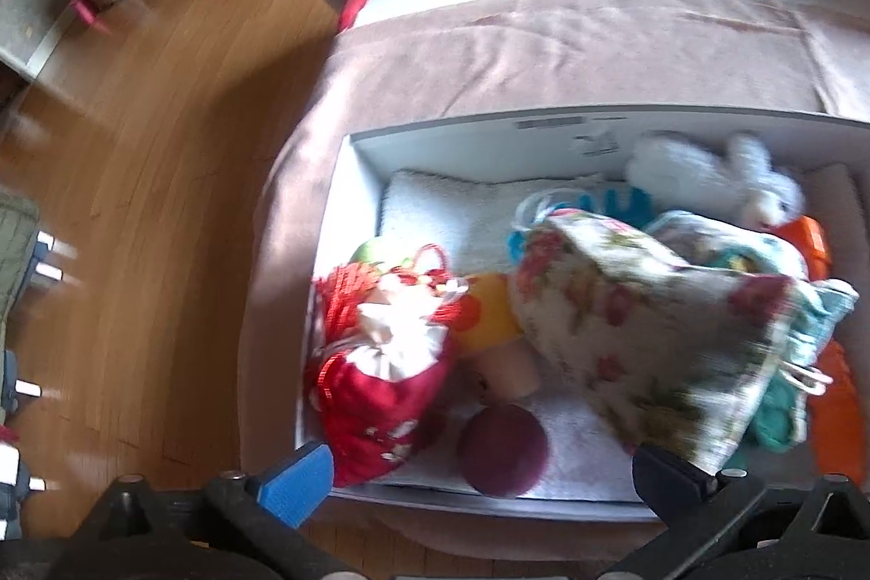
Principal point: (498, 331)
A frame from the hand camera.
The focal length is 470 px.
Can you work out the 3D position of the red embroidered pouch relative to the camera? Please use x right, y down, z forward and give the numbers in mm.
-43, 26, 194
Assuming the axes x right, y down, z forward, what is the location of the white plush rabbit in mm relative to the camera?
127, -87, 223
Where would the purple ball be in the camera's coordinate system (x right, y down, z forward)? Give x, y, z in mm.
9, 53, 218
